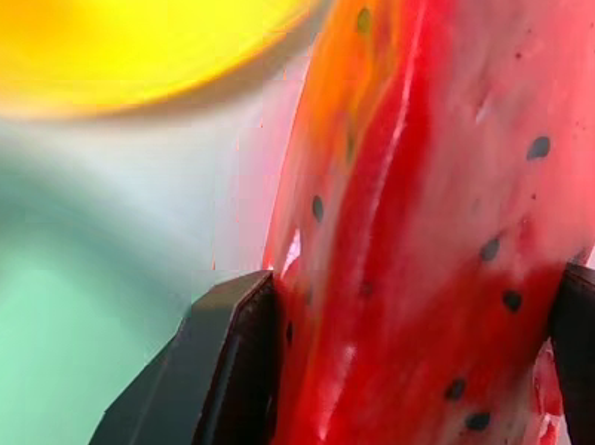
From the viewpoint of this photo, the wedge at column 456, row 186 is 6.6 centimetres away.
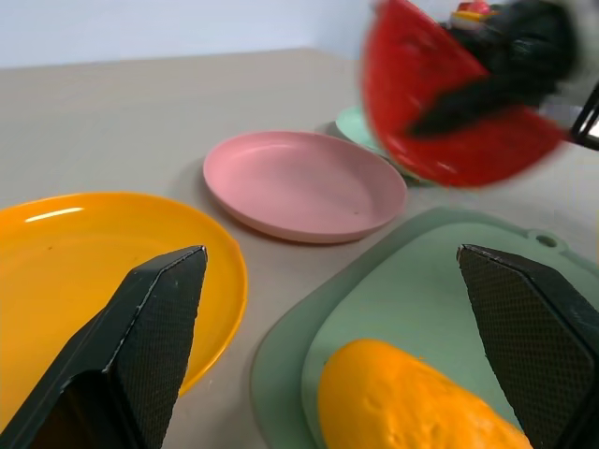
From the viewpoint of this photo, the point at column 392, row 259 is 28.6 centimetres away.
